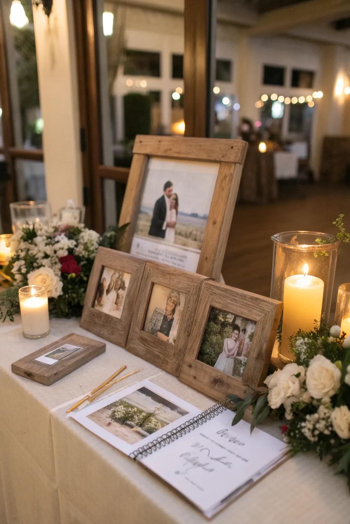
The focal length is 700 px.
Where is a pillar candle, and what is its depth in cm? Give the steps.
Position in the image: (300, 307)
Opposite edges: (286, 357), (307, 265)
Span in the image = sqrt((307 - 286)^2 + (357 - 265)^2) = 94 px
True span ≈ 15.2 cm
Depth = focal length * true span / span in the image = 700 * 15.2 / 94 = 113.2 cm
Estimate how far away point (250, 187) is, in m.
1.47
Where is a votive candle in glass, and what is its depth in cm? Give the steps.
Position in the image: (34, 311)
Opposite edges: (31, 285), (37, 338)
Span in the image = sqrt((37 - 31)^2 + (338 - 285)^2) = 53 px
True span ≈ 9.6 cm
Depth = focal length * true span / span in the image = 700 * 9.6 / 53 = 126.8 cm
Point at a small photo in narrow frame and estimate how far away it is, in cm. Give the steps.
Position in the image: (226, 342)
Opposite edges: (226, 373), (227, 311)
Span in the image = sqrt((227 - 226)^2 + (373 - 311)^2) = 62 px
True span ≈ 9.7 cm
Depth = focal length * true span / span in the image = 700 * 9.7 / 62 = 109.5 cm
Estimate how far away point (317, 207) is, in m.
1.34
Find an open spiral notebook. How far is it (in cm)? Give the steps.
Position in the image: (185, 442)
Opposite edges: (89, 406), (267, 472)
Span in the image = sqrt((267 - 89)^2 + (472 - 406)^2) = 190 px
True span ≈ 26.8 cm
Depth = focal length * true span / span in the image = 700 * 26.8 / 190 = 98.7 cm
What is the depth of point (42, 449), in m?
1.09
